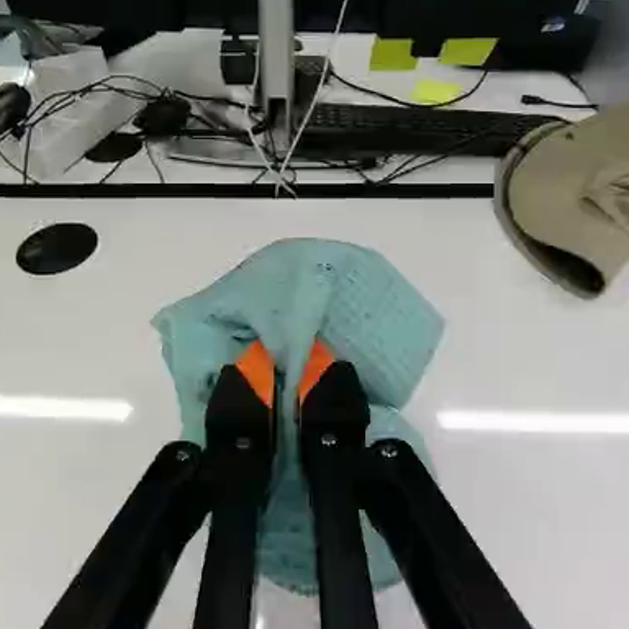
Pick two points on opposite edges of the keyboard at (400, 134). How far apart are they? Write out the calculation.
Actual size: about 30.6 cm
Edge pixels: (306, 130), (518, 140)
Apparent size = sqrt((518 - 306)^2 + (140 - 130)^2) = 212 px
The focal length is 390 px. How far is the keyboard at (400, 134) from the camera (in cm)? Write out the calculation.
Distance from the camera = focal length * actual size / apparent size = 390 * 30.6 / 212 = 56.3 cm
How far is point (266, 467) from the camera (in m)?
0.121
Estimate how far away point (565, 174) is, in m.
0.517
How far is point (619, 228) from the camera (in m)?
0.434
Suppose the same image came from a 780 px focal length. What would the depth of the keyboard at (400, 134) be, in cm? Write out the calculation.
Distance from the camera = focal length * actual size / apparent size = 780 * 30.6 / 212 = 112.6 cm
